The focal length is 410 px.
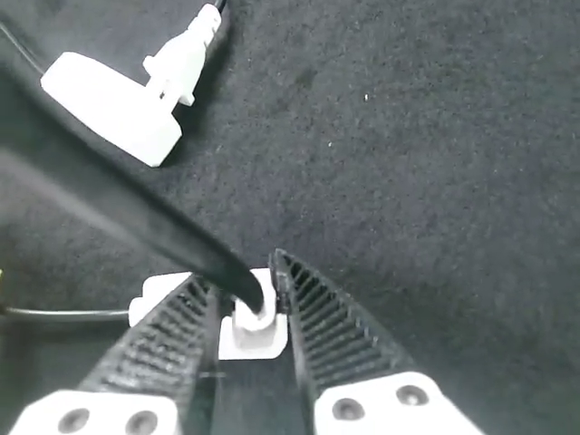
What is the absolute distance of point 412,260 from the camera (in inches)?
6.03

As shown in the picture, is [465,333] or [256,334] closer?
[256,334]

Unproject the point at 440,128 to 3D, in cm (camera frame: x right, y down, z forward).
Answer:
(6.1, -3.2, 16.2)

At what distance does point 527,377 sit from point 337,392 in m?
0.098

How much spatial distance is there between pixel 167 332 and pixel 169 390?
0.055 ft

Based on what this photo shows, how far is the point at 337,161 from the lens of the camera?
165mm

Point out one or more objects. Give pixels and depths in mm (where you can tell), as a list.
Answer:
- socket [159,288]
- white plug [255,338]: 122 mm

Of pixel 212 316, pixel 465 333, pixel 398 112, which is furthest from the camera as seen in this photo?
pixel 398 112

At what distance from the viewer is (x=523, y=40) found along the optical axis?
0.164 m

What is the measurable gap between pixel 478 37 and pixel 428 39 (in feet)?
0.064

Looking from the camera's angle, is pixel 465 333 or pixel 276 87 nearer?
pixel 465 333

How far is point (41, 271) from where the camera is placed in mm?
174

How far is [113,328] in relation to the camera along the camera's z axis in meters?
0.164

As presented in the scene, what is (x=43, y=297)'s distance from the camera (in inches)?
6.77

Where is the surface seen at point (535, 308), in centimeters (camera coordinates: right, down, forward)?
(8.7, 3.4, 14.3)

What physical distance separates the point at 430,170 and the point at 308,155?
48 mm

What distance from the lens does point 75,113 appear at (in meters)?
0.167

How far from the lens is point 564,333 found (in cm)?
14.0
